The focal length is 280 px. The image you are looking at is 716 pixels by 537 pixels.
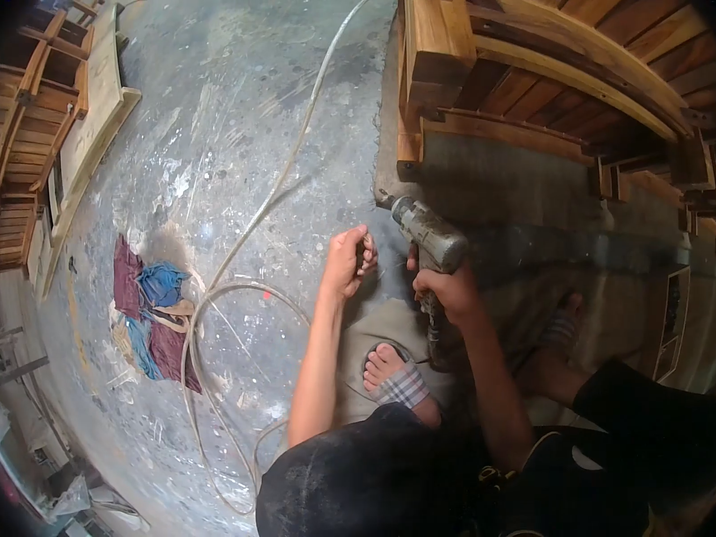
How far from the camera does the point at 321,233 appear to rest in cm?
51.8

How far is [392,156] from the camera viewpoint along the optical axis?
19.13 inches

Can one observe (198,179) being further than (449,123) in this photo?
Yes

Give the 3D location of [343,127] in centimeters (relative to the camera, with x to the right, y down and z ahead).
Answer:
(-3.0, -27.8, 49.0)

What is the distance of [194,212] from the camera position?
538 millimetres

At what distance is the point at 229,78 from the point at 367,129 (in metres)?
0.38

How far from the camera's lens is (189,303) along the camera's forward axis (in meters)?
0.55

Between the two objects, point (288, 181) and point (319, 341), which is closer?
point (319, 341)

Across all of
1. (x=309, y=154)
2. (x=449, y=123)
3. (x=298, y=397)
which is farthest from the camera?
(x=309, y=154)

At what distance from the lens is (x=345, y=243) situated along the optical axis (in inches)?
16.23

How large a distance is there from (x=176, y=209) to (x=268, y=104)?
1.061 ft

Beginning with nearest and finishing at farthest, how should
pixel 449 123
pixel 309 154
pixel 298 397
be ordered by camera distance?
pixel 298 397 → pixel 449 123 → pixel 309 154

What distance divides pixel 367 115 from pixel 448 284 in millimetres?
366

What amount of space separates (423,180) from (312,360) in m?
0.37

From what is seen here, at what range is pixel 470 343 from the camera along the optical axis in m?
0.34

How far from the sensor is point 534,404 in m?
0.48

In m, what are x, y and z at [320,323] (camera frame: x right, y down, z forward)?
(-0.056, 0.082, 0.405)

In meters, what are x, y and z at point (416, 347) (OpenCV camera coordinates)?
(0.111, 0.152, 0.506)

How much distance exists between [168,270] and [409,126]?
612 millimetres

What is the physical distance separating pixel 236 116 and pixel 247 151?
0.331 feet

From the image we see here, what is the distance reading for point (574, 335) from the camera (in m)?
0.42

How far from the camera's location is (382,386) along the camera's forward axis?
48.4 centimetres
